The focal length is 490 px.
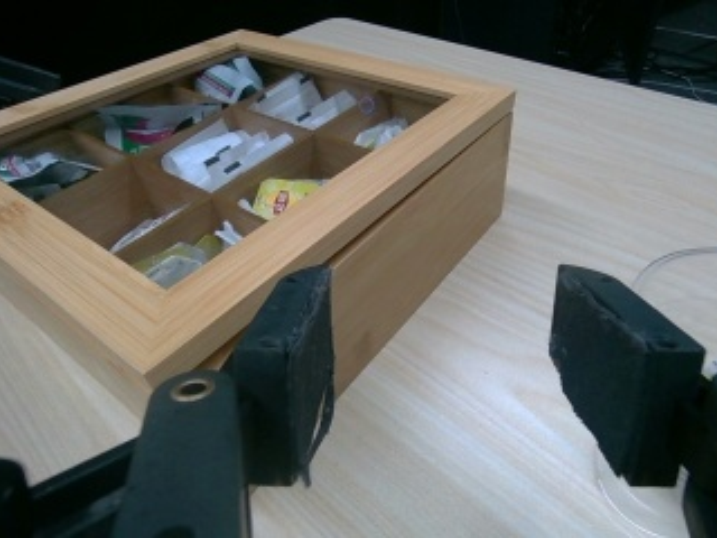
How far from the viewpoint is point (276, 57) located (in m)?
0.34

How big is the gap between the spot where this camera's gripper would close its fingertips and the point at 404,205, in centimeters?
10.8

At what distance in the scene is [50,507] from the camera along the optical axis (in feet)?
0.21

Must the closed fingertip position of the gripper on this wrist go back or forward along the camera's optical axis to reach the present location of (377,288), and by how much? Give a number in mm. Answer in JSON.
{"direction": "forward", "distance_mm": 108}

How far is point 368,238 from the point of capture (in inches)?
7.83

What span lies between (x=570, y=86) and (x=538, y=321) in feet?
1.00

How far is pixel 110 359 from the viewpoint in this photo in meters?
0.16

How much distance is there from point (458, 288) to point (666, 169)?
0.648 feet

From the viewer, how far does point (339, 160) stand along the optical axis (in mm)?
263

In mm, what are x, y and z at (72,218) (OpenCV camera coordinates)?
(-144, -25, 259)

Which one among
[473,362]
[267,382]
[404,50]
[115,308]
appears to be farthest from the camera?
[404,50]

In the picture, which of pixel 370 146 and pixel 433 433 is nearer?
pixel 433 433

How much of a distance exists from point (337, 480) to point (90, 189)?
18.9cm

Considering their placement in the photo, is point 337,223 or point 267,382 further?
point 337,223

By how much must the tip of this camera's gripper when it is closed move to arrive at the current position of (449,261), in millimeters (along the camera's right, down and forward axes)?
(34, -11, 164)

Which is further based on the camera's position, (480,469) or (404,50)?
(404,50)

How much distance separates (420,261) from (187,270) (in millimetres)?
109

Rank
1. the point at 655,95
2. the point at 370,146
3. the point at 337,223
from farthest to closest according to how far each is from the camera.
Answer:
the point at 655,95 > the point at 370,146 > the point at 337,223

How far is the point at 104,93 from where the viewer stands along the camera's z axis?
0.31 m

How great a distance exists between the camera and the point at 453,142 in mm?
229

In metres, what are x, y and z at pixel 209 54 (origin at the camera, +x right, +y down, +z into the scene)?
(-0.103, -0.149, 0.347)

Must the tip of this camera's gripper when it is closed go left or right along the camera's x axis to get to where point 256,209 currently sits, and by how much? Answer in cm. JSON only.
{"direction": "left", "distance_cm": 6.7}

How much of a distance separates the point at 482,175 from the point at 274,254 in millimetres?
146

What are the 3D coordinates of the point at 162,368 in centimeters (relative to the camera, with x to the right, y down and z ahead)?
(-5.6, 2.9, 14.5)

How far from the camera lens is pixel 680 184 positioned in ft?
1.05

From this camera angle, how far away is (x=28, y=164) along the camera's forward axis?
10.72 inches

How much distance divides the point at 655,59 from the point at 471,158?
2.23 meters
